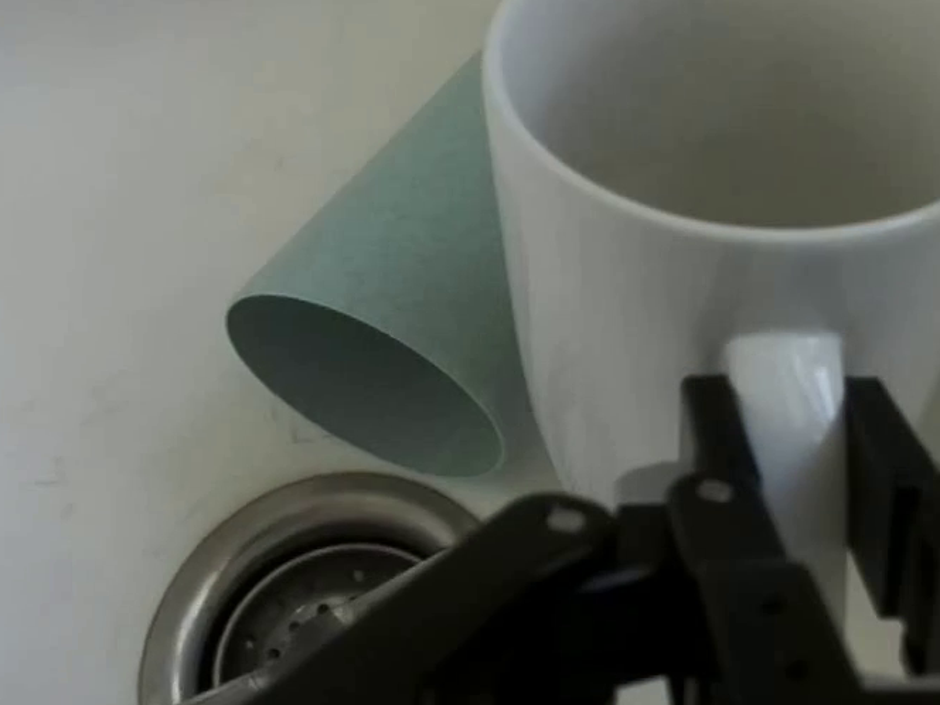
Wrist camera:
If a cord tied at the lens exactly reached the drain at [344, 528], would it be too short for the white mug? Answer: no
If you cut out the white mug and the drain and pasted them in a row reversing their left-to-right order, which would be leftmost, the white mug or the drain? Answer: the white mug
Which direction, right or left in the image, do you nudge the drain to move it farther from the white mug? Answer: left
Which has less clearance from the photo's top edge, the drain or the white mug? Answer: the white mug
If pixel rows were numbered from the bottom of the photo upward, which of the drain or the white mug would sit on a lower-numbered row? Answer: the drain
